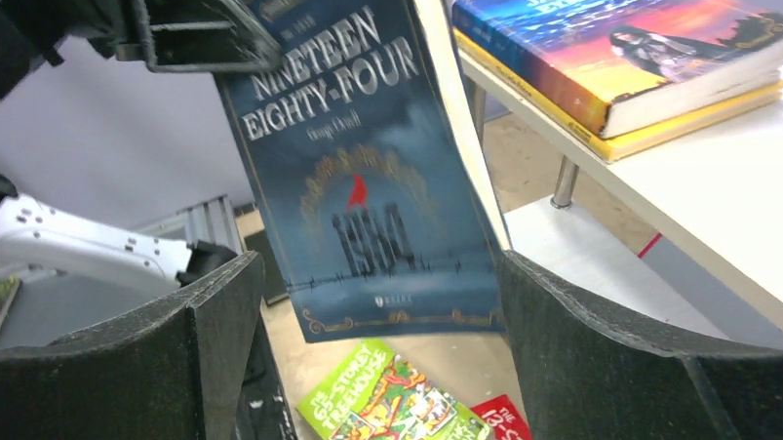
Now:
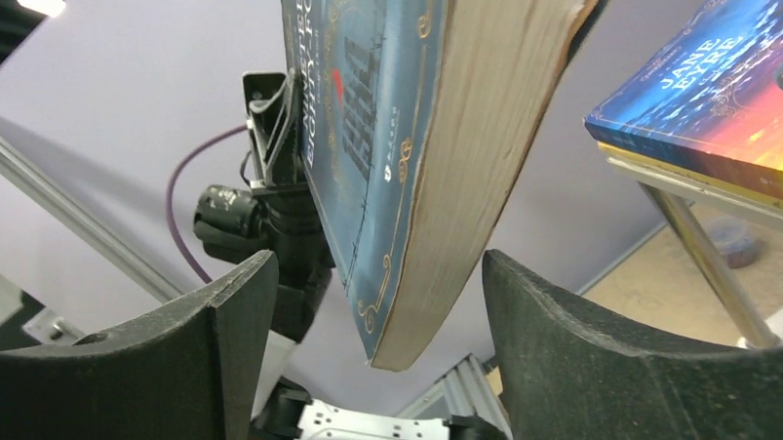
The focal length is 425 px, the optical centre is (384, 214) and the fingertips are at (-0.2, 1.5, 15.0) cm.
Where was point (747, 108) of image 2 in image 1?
[585, 46]
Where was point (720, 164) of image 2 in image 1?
[553, 78]
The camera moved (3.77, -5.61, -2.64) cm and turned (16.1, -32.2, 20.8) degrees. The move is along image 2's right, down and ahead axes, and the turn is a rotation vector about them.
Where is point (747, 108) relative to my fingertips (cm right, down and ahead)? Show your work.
In image 1: (585, 46)
Lens distortion: small
Corrected for the turn = (585, 46) rotated by (-16.1, 32.2, -20.8) degrees = (868, -12)
Disparity in x = 868 − 747 = 121 px
Pixels from centre = 868 − 384 = 484 px
Depth = (focal length × move right − pixels from centre × move ahead) / disparity = (425 × 3.77 − 484 × (-2.64)) / 121 = (1602.25 − (-1277.76)) / 121 = 2880.01 / 121 = 23.8 cm
Right of the camera ≈ 20.6 cm
Down from the camera ≈ -6.0 cm
From the fingertips = (right, down, depth) − fingertips = (20.6, -6.0, 23.8) − (-0.2, 1.5, 15.0) = (20.8, -7.5, 8.8) cm
Would the fingertips close on that exact spot? no
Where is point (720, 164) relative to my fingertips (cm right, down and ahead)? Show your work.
In image 1: (553, 78)
Lens distortion: small
Corrected for the turn = (553, 78) rotated by (-16.1, 32.2, -20.8) degrees = (840, 47)
Disparity in x = 840 − 720 = 120 px
Pixels from centre = 840 − 384 = 456 px
Depth = (focal length × move right − pixels from centre × move ahead) / disparity = (425 × 3.77 − 456 × (-2.64)) / 120 = (1602.25 − (-1203.84)) / 120 = 2806.09 / 120 = 23.4 cm
Right of the camera ≈ 18.8 cm
Down from the camera ≈ -2.8 cm
From the fingertips = (right, down, depth) − fingertips = (18.8, -2.8, 23.4) − (-0.2, 1.5, 15.0) = (19.0, -4.3, 8.4) cm
Would the fingertips close on that exact spot? no
